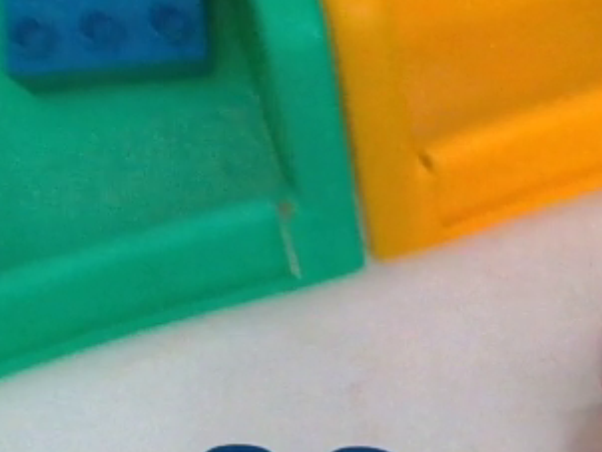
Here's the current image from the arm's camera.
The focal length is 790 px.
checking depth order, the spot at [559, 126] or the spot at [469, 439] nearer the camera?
The spot at [559, 126]
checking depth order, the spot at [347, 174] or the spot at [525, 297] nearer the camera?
The spot at [347, 174]
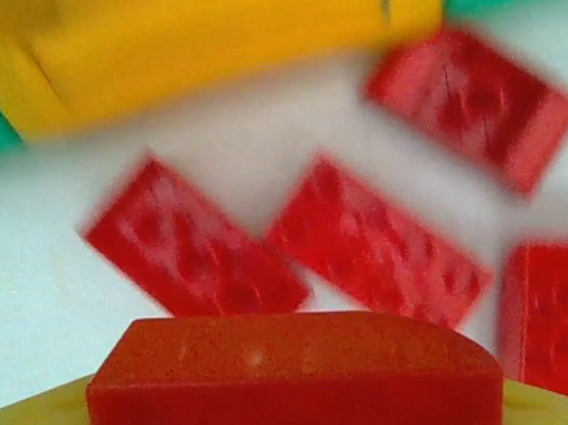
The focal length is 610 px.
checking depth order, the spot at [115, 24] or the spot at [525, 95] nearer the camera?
The spot at [115, 24]
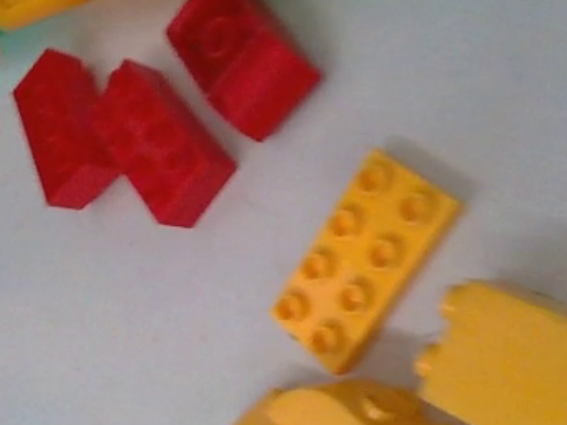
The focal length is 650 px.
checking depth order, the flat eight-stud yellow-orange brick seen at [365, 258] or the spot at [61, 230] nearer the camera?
The flat eight-stud yellow-orange brick seen at [365, 258]
